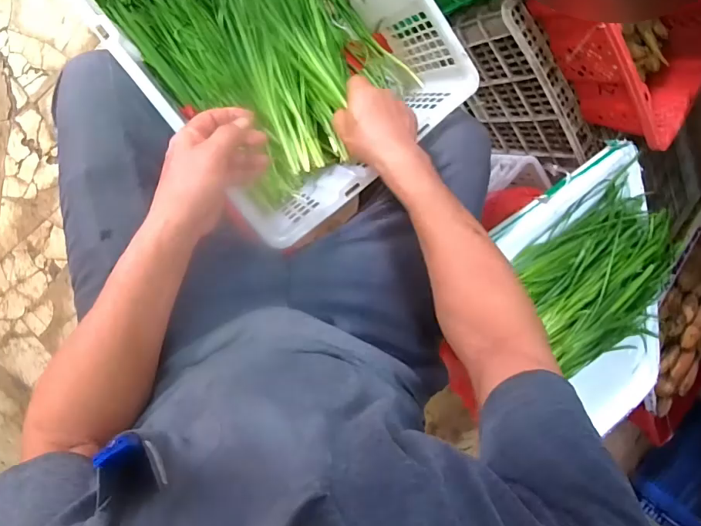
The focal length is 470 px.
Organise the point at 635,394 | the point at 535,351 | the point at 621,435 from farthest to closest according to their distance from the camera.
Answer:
the point at 621,435, the point at 635,394, the point at 535,351

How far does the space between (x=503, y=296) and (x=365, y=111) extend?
0.24 metres

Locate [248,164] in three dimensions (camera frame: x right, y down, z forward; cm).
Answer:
(-10.5, -10.2, 47.6)

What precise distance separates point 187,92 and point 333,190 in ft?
0.73

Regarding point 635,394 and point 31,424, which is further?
point 635,394

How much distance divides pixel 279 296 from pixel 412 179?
178mm

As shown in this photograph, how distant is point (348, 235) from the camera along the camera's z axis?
54.5 centimetres

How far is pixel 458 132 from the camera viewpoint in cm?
59.5

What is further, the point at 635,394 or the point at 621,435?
the point at 621,435

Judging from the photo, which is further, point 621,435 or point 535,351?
point 621,435

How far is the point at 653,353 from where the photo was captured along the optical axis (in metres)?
0.93

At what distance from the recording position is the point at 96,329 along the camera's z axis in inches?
13.92

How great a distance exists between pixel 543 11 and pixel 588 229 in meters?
0.41

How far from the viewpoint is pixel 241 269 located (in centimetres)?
50.7

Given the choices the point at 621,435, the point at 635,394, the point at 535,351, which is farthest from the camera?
the point at 621,435

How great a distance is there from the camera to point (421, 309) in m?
0.56

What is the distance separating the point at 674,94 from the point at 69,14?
1.31 m

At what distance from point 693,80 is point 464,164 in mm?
700

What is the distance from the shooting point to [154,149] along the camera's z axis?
0.44 m

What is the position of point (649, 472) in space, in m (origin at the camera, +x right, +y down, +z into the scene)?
(1.551, 1.063, 1.862)

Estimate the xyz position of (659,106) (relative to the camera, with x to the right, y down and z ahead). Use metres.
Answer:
(0.637, -0.280, 0.763)

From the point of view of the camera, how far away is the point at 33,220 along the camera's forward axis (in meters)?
0.86

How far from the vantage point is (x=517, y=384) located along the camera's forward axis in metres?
0.37
